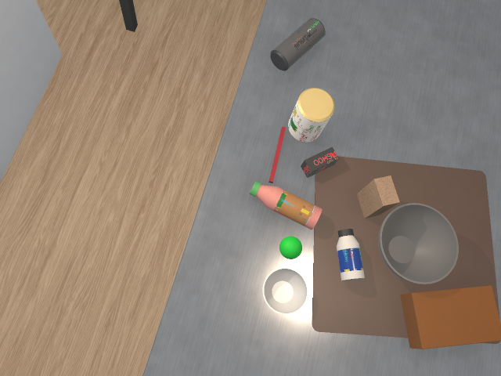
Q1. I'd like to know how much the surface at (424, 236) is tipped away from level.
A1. approximately 51°

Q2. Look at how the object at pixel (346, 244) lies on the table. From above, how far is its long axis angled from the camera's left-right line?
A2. approximately 84°

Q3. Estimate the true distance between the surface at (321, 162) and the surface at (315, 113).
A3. approximately 10.4cm

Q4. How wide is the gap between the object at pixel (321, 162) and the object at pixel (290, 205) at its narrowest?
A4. approximately 5.6cm

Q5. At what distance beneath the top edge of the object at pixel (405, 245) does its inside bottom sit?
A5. approximately 7.8cm

